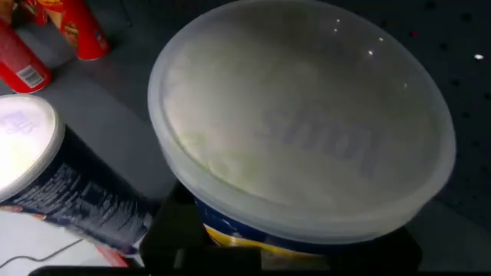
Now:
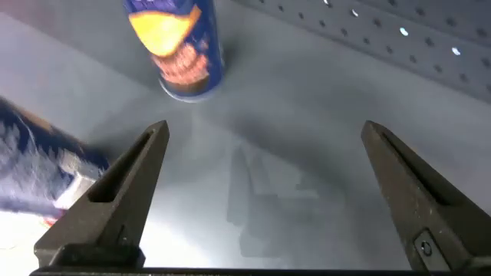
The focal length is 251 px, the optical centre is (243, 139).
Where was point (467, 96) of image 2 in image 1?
[446, 207]
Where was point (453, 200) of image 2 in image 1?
on the gripper
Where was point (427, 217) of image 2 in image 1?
on the gripper
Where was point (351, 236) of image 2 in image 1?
out of view
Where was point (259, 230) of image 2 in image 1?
out of view
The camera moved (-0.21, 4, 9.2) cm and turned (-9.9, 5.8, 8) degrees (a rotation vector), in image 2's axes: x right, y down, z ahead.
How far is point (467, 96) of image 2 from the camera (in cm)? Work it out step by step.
In image 1: (446, 207)
Lens distortion: small
Corrected for the turn = (446, 207) rotated by (9.9, -5.8, -8) degrees = (407, 135)
Disparity in x = 407 − 467 = -60 px
Pixels from centre = 407 − 243 = 164 px
Depth = (focal length × move right − pixels from centre × move ahead) / disparity = (251 × (-0.21) − 164 × 9.2) / (-60) = (-52.71 − 1508.8) / (-60) = -1561.51 / (-60) = 26.0 cm
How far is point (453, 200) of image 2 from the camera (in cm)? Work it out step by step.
In image 1: it moves with the camera, so can't triangulate
Depth by eye ≈ 7.5 cm
